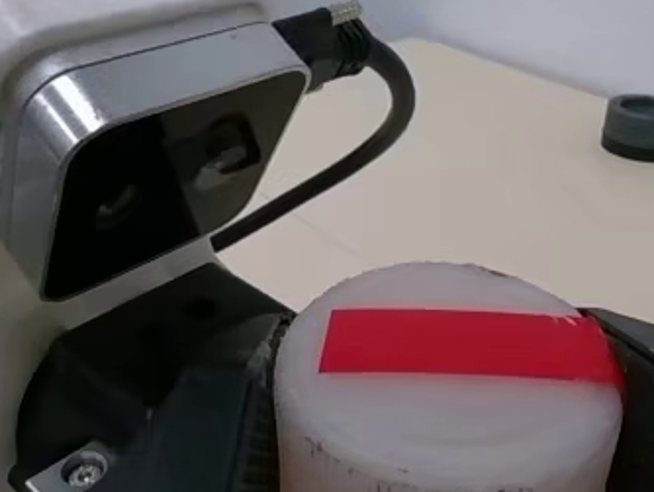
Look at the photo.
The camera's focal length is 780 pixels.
Locate any cap with one point. x=445, y=428
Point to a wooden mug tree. Not found
